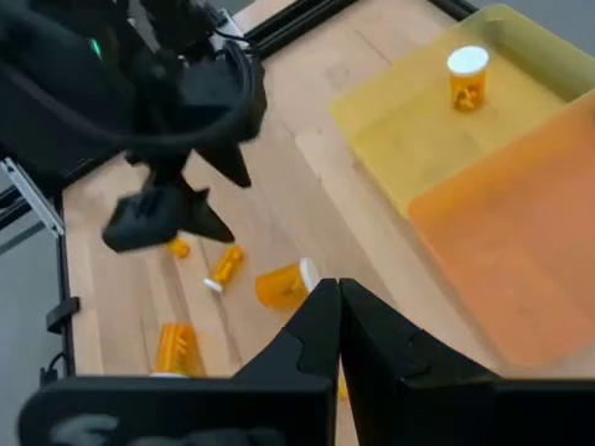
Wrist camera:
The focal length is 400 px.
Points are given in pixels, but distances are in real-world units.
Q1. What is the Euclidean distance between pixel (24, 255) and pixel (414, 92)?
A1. Approximately 225.3 cm

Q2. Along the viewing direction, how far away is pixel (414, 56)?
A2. Approximately 50.8 cm

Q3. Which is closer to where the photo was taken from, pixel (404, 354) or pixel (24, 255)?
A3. Pixel (404, 354)

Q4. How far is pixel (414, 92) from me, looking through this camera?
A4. Approximately 54.8 cm

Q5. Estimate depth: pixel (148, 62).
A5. Approximately 24.6 cm

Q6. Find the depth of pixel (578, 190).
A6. Approximately 41.8 cm

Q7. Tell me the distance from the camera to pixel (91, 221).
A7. Approximately 68.0 cm

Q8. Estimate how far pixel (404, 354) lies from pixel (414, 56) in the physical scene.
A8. Approximately 51.9 cm

